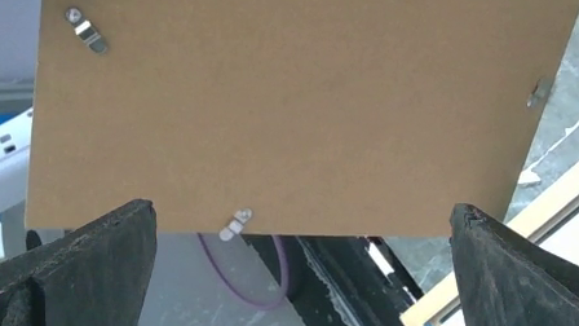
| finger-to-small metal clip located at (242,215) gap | 0.176 m |
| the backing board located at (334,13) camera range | 0.291 m |
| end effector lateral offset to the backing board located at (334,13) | 0.011 m to the right |
